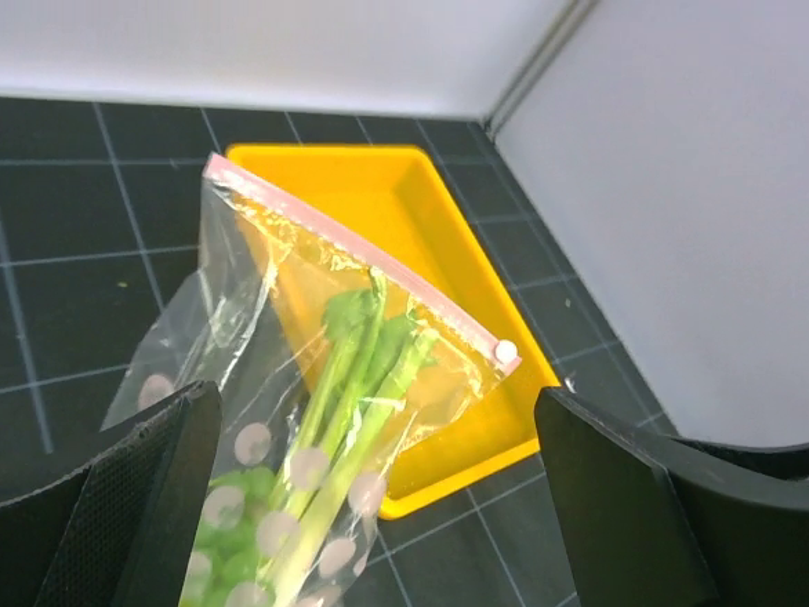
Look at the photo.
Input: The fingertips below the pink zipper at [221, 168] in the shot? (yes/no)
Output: yes
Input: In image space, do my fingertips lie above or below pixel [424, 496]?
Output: above
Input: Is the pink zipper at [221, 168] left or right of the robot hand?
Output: left
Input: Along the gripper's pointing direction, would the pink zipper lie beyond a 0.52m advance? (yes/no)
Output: no
